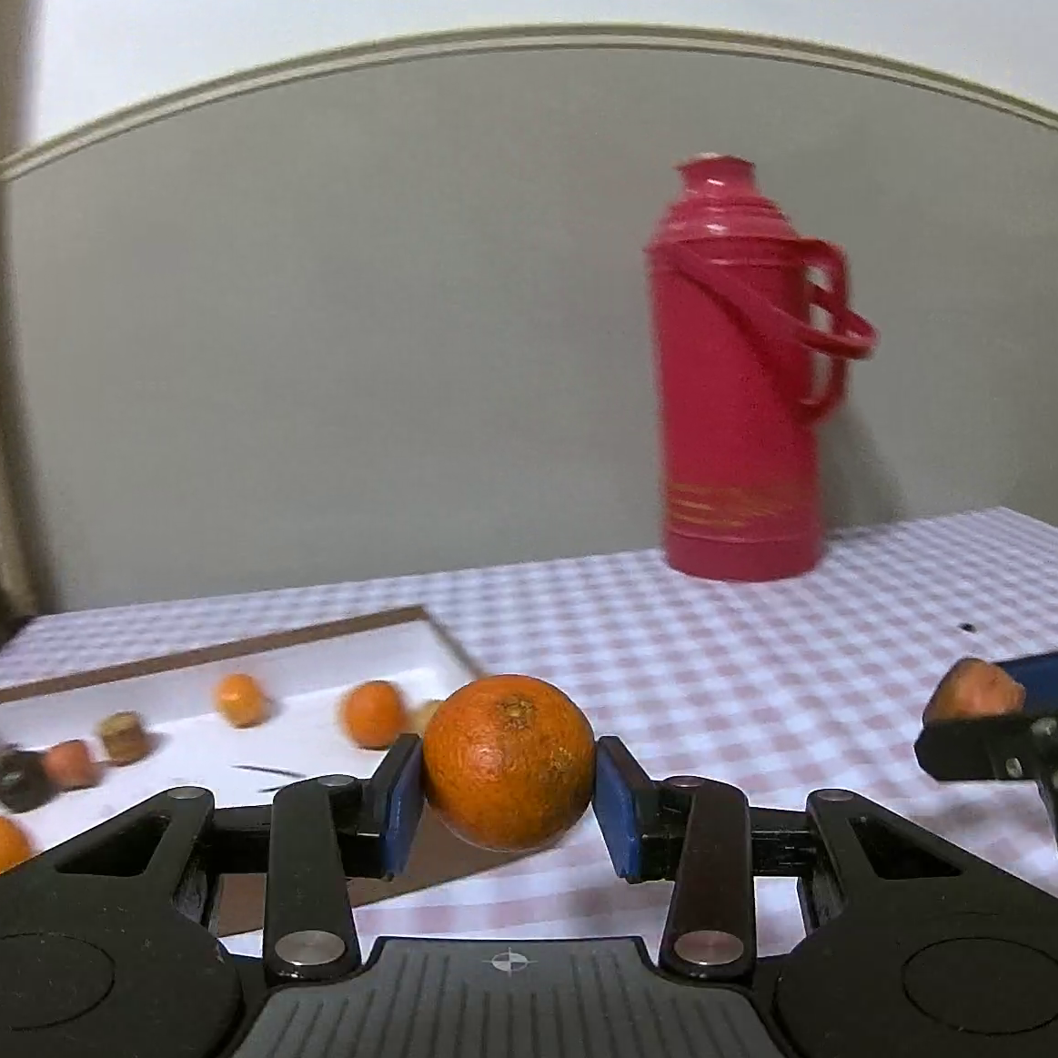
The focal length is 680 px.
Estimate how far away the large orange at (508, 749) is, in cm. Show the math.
True size ≈ 3.7 cm
Edges: (508, 675), (508, 850)
Apparent size = 850 - 675 = 175 px
Distance = focal length * true size / apparent size = 680 * 3.7 / 175 = 14.4 cm
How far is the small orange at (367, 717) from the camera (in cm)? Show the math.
True size ≈ 3.6 cm
Edges: (342, 723), (405, 708)
Apparent size = sqrt((405 - 342)^2 + (723 - 708)^2) = 65 px
Distance = focal length * true size / apparent size = 680 * 3.6 / 65 = 37.7 cm
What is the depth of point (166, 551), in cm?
69.1
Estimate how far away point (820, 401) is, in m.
0.506
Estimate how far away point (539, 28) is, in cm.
53.2
